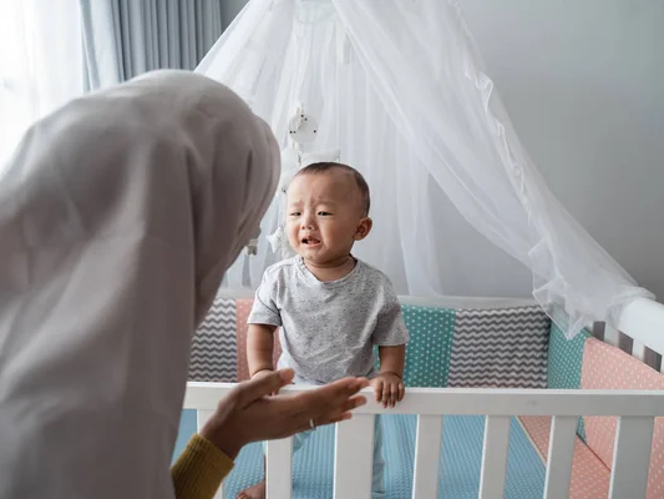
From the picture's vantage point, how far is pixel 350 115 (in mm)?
1747

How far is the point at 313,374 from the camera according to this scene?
1.24 m

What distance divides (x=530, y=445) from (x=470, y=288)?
26.5 inches

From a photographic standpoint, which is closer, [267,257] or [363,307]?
[363,307]

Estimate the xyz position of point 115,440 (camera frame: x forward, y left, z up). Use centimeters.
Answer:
(35, 15, -13)

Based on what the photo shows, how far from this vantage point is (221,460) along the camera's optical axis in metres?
0.55

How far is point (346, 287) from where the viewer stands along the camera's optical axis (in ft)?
3.98

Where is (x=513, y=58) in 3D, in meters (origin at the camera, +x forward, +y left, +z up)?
(1.92, -0.68, 0.71)

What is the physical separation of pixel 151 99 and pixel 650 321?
1246 mm

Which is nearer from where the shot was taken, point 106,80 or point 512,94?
point 106,80

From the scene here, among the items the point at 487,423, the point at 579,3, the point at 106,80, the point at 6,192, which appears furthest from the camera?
the point at 579,3

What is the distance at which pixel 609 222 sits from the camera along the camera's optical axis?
1.99 meters

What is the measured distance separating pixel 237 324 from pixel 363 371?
25.9 inches

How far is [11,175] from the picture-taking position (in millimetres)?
377

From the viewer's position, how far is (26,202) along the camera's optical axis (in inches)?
14.5

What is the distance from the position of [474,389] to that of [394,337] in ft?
0.88

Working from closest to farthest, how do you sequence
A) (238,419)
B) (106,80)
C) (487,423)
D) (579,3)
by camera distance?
1. (238,419)
2. (487,423)
3. (106,80)
4. (579,3)

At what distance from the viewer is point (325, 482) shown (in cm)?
140

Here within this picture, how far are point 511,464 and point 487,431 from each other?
2.22ft

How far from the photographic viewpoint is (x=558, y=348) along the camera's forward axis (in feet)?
5.60

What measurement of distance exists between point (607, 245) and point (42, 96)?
2007 mm

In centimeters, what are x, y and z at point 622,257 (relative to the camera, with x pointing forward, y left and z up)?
(200, -113, -3)

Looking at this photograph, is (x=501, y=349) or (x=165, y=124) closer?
(x=165, y=124)
